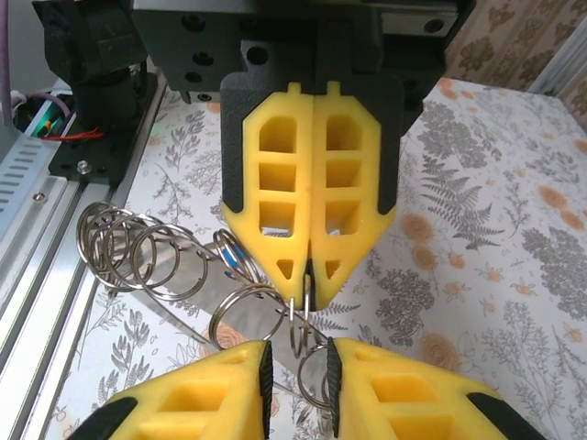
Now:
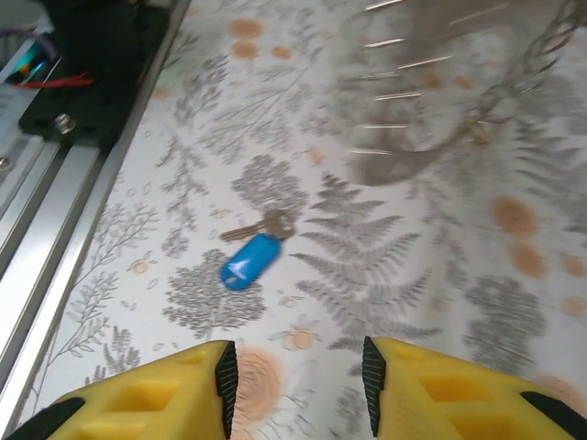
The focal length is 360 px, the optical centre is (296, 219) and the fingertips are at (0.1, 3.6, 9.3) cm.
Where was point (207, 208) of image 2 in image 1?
[193, 227]
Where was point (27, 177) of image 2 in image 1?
[57, 207]
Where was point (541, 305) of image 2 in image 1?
[431, 288]
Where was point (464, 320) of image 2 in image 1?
[377, 299]
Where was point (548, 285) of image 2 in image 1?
[437, 274]
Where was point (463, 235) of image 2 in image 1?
[380, 242]
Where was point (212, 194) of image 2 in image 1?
[196, 217]
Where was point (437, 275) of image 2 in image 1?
[359, 270]
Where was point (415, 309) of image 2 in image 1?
[342, 293]
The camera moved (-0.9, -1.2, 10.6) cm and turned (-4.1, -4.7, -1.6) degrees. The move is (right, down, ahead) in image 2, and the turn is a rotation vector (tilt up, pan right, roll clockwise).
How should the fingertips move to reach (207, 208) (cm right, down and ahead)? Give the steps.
In image 1: (193, 227)
Lens distortion: small
Corrected for the turn = (193, 227) rotated by (4.1, 4.7, 1.6) degrees = (224, 199)
Parallax in x = 224 - 207 = 17 px
Pixels from centre = 224 - 296 = -72 px
Depth = (focal length * move right - pixels from centre * move ahead) / parallax = (360 * (-0.9) - (-72) * 10.6) / 17 = (-324 - (-763.2)) / 17 = 439.2 / 17 = 25.8 cm
Right of the camera = (x - centre x) * depth / focal length = (207 - 296) * 25.8 / 360 = -6.4 cm
Down from the camera = (y - centre y) * depth / focal length = (208 - 219) * 25.8 / 360 = -0.8 cm
Offset = (right, down, depth) - fingertips = (-6.4, -0.8, 25.8) - (0.1, 3.6, 9.3) = (-6.5, -4.4, 16.5) cm
Is that point where the fingertips would close? no
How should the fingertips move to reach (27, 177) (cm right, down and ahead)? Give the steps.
In image 1: (57, 207)
Lens distortion: small
Corrected for the turn = (57, 207) rotated by (4.1, 4.7, 1.6) degrees = (97, 176)
Parallax in x = 97 - 27 = 70 px
Pixels from centre = 97 - 296 = -199 px
Depth = (focal length * move right - pixels from centre * move ahead) / parallax = (360 * (-0.9) - (-199) * 10.6) / 70 = (-324 - (-2109.4)) / 70 = 1785.4 / 70 = 25.5 cm
Right of the camera ~ -19.4 cm
Down from the camera ~ -3.1 cm
Offset = (right, down, depth) - fingertips = (-19.4, -3.1, 25.5) - (0.1, 3.6, 9.3) = (-19.5, -6.7, 16.2) cm
Is that point where the fingertips would close? no
